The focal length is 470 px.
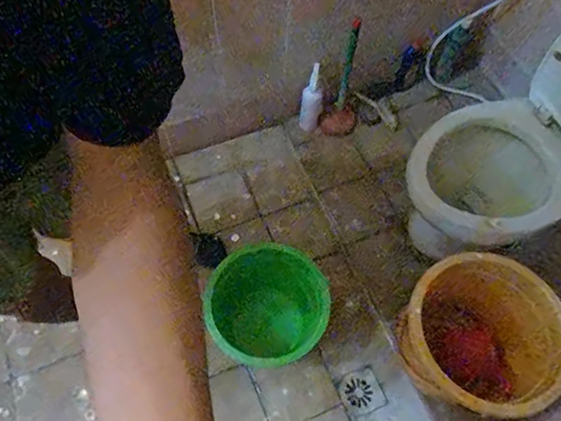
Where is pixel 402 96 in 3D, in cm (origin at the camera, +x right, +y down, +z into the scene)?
(33.8, -31.4, 131.2)

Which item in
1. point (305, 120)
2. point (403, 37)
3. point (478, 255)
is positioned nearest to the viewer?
point (478, 255)

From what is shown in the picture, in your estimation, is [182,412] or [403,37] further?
[403,37]

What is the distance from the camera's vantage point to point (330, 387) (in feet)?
4.19

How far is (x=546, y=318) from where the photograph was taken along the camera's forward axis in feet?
3.12

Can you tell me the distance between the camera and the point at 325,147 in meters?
1.46

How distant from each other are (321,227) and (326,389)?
466 millimetres

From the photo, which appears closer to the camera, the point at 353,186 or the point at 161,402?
the point at 161,402

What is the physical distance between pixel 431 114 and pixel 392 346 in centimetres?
62.5

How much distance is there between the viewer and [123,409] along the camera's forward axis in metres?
0.25

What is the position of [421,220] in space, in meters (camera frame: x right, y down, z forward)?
(0.348, 0.026, 1.177)

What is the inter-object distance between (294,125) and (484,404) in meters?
0.96

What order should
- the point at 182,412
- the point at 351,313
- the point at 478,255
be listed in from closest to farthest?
1. the point at 182,412
2. the point at 478,255
3. the point at 351,313

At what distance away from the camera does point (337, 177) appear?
1.42 metres

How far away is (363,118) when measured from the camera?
1.42m

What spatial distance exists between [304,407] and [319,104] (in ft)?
2.90

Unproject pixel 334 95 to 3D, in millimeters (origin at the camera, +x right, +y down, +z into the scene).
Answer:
(167, -355, 1466)

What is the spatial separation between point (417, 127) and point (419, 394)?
69.5cm

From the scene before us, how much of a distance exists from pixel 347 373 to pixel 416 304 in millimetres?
349

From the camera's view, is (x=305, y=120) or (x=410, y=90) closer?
(x=410, y=90)

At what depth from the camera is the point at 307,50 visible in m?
1.43

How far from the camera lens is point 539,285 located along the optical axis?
986 millimetres

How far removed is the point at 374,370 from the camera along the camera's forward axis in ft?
4.18
